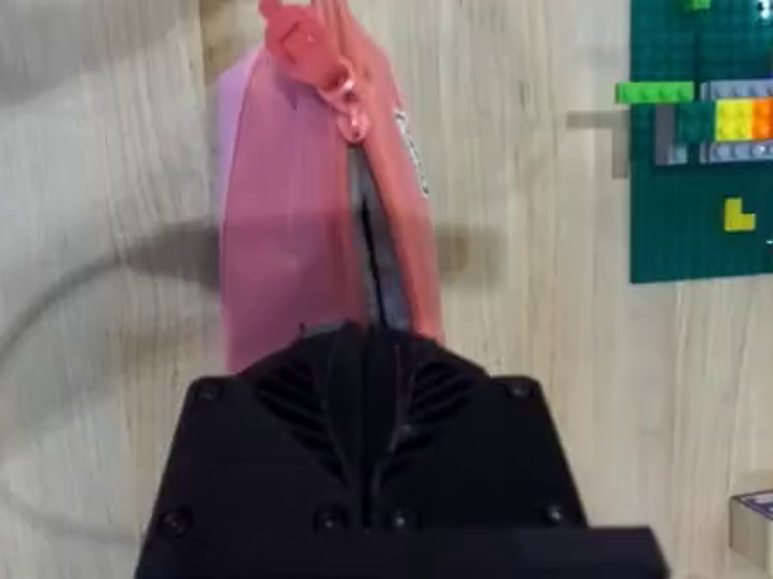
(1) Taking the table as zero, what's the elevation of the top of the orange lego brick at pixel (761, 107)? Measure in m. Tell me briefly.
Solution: It reaches 0.060 m.
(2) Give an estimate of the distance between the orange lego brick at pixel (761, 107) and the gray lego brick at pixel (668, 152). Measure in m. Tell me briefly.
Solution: It's about 0.039 m.
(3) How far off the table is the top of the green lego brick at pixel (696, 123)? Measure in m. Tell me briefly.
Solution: It reaches 0.059 m.
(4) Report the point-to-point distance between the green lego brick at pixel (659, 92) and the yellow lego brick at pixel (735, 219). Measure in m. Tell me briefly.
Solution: I'd say 0.105 m.
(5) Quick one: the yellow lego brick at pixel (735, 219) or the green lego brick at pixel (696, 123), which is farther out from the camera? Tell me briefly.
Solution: The yellow lego brick.
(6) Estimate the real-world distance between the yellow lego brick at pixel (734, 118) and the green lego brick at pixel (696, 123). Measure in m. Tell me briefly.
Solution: I get 0.016 m.
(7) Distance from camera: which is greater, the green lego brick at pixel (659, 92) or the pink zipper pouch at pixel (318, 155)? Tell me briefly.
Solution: The green lego brick is further.
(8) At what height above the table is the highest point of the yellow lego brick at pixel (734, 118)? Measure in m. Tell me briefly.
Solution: It reaches 0.060 m.
